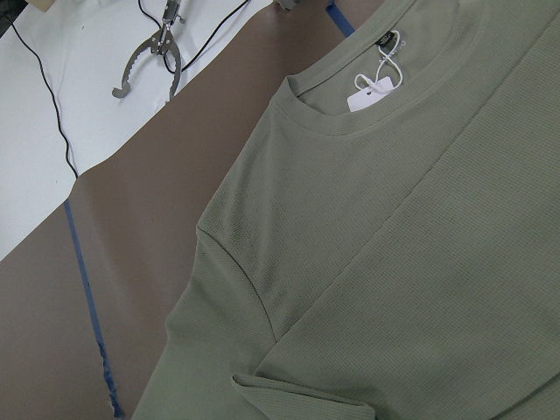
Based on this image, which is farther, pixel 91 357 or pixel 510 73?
pixel 91 357

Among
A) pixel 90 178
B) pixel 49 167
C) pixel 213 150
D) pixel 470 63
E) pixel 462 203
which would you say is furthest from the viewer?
pixel 49 167

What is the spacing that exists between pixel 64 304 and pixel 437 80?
0.473 meters

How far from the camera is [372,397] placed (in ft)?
0.954

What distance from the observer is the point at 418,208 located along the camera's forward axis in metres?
0.305

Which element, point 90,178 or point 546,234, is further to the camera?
point 90,178

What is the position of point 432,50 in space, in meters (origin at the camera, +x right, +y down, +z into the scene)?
(0.123, -0.129, 0.328)

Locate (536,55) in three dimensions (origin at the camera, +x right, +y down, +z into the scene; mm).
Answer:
(183, -110, 288)

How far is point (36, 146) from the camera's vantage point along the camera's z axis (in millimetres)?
796

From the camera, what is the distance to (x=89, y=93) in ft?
2.447

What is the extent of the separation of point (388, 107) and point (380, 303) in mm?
159

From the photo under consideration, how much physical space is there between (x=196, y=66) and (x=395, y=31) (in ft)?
1.186

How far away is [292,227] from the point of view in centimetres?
35.5

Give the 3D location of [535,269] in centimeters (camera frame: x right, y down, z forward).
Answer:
(16.3, 3.9, 25.9)

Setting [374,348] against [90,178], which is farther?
[90,178]

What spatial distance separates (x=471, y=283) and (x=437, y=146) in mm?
104

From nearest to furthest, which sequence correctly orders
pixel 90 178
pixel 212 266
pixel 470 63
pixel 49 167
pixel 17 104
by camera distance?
1. pixel 470 63
2. pixel 212 266
3. pixel 90 178
4. pixel 49 167
5. pixel 17 104

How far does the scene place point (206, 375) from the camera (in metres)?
0.368

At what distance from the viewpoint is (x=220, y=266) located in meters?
0.384

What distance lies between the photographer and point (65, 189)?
718 millimetres

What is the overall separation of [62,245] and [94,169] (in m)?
0.105

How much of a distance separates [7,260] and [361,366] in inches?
20.55

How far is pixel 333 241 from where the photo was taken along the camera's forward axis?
0.333 meters
